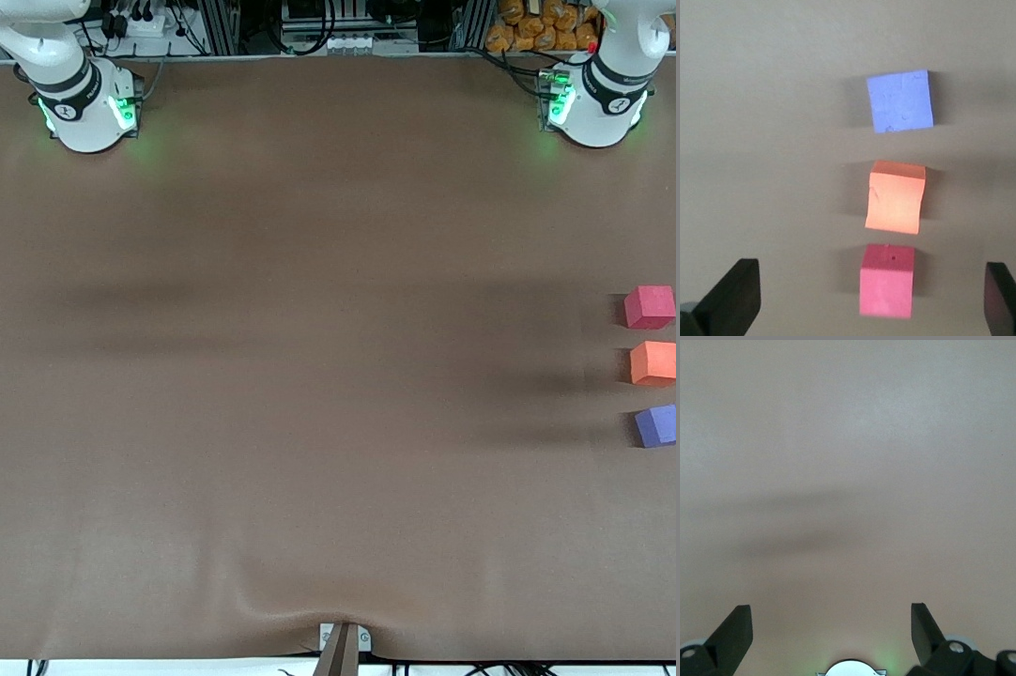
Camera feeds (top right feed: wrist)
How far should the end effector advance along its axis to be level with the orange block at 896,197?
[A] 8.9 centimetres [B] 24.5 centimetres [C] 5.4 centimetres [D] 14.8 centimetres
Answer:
B
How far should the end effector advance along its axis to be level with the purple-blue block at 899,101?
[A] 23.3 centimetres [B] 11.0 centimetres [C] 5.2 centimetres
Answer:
A
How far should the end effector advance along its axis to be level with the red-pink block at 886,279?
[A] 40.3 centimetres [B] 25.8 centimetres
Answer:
B
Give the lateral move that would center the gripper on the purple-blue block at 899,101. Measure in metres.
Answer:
0.012 metres to the right.
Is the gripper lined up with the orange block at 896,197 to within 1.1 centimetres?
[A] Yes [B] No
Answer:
B
